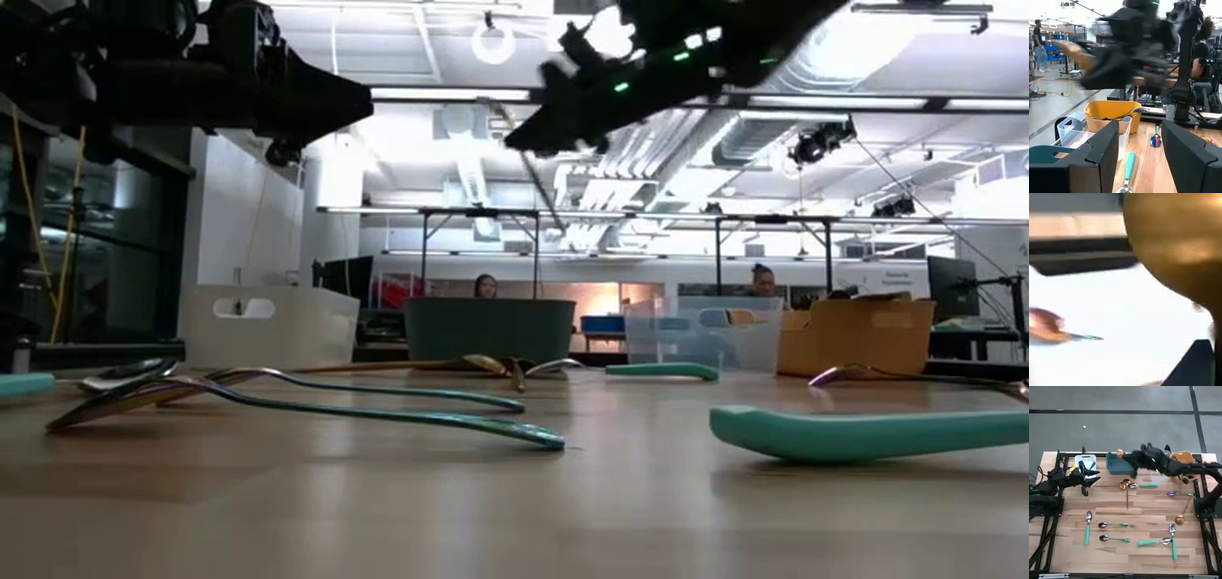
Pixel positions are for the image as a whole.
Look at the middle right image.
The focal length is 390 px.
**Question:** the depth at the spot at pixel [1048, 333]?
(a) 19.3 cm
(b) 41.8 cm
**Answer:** (b)

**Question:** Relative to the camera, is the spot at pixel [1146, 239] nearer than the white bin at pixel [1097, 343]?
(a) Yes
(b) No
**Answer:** (a)

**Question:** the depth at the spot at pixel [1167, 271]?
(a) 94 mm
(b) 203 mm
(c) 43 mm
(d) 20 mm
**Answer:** (a)

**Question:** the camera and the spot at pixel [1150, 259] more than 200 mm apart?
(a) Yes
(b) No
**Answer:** (b)

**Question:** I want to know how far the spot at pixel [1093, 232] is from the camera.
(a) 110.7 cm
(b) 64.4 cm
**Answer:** (b)

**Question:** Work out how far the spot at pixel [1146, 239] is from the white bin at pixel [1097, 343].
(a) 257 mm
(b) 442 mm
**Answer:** (a)

